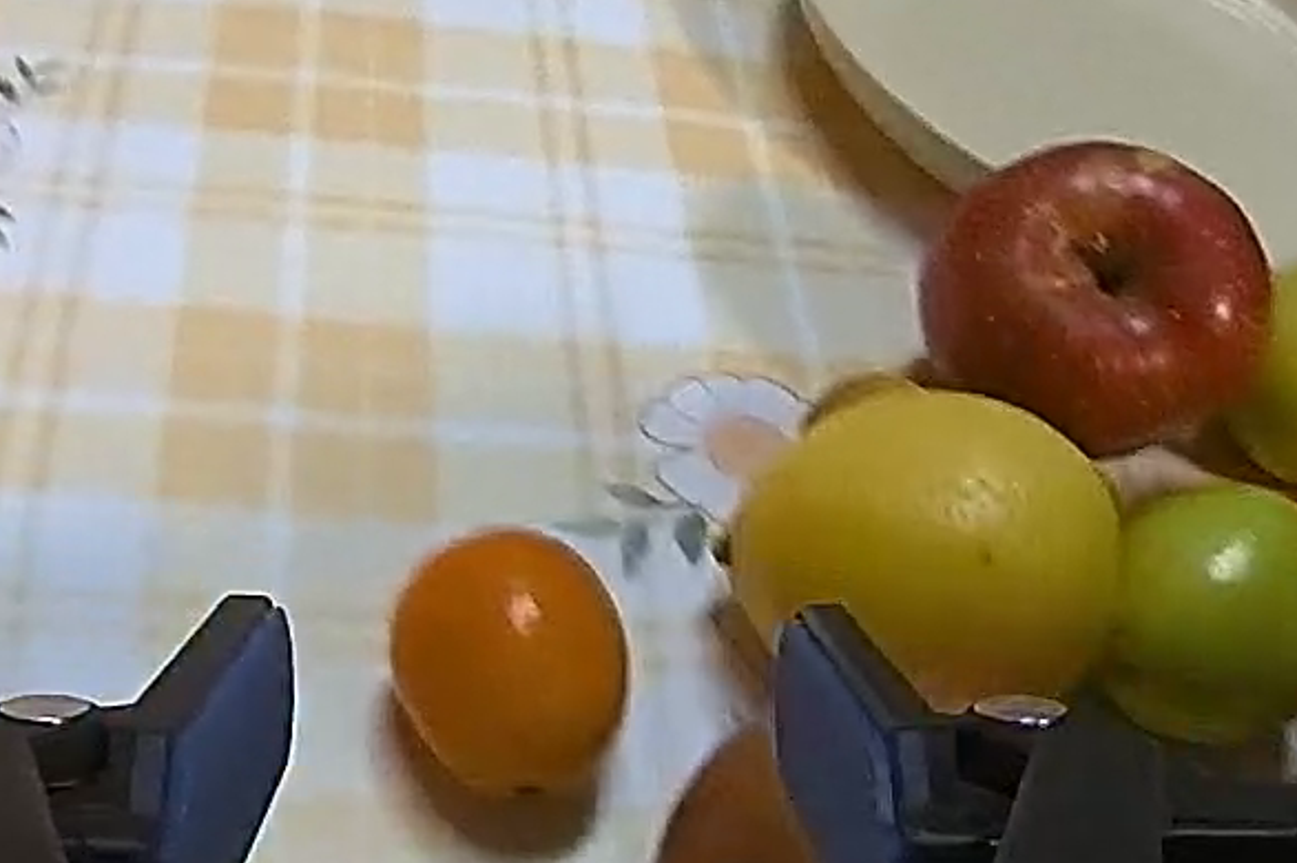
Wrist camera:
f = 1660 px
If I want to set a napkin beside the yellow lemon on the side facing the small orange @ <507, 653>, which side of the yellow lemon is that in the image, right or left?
left
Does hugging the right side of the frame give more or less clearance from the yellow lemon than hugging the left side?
less
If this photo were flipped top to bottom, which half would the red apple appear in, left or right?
right
